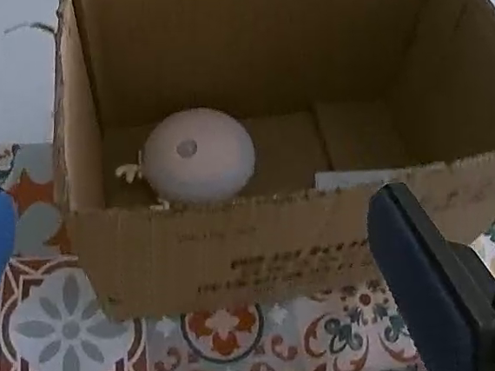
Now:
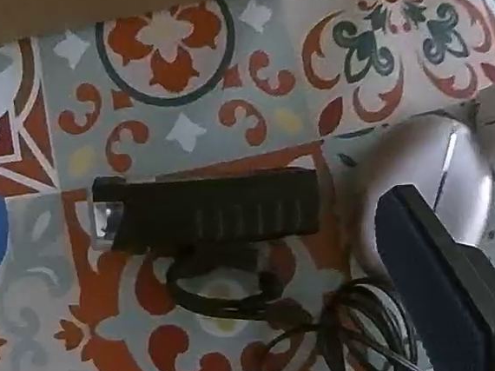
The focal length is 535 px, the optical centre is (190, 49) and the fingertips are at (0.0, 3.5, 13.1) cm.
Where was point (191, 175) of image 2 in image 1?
out of view
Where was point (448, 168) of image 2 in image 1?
out of view
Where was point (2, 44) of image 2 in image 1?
[125, 320]
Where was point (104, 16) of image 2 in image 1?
[187, 310]
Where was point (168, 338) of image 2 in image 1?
out of view
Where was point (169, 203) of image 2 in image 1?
out of view
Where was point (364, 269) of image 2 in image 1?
out of view
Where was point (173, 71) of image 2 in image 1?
[225, 344]
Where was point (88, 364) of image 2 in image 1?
out of view
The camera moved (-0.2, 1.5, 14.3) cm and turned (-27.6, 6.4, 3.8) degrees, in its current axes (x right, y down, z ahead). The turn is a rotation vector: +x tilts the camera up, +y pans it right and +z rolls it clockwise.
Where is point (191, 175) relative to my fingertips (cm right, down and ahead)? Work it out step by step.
Same point in image 1: out of view, so can't triangulate
Depth by eye ~ 18.0 cm
Right of the camera = (x - centre x) * depth / focal length = (191 - 190) * 18.0 / 535 = 0.0 cm
Down from the camera = (y - centre y) * depth / focal length = (175 - 49) * 18.0 / 535 = 4.2 cm
Offset = (right, down, depth) - fingertips = (0.0, 4.2, 18.0) - (0.0, 3.5, 13.1) = (0.0, 0.7, 4.9) cm
Would closing now pinch that exact spot? no
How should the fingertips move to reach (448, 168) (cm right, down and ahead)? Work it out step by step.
Same point in image 1: out of view, so can't triangulate
Depth by eye ~ 15.8 cm
Right of the camera ~ 8.5 cm
Down from the camera ~ 3.9 cm
Offset = (right, down, depth) - fingertips = (8.5, 3.9, 15.8) - (0.0, 3.5, 13.1) = (8.5, 0.4, 2.7) cm
Would closing now pinch that exact spot? no
